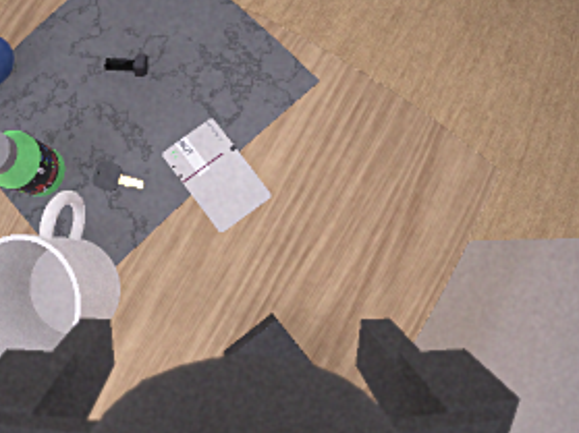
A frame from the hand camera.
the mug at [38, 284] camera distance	34 centimetres
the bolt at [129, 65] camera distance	36 centimetres
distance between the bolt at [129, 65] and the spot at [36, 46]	11 centimetres
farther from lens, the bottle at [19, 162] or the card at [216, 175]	the card
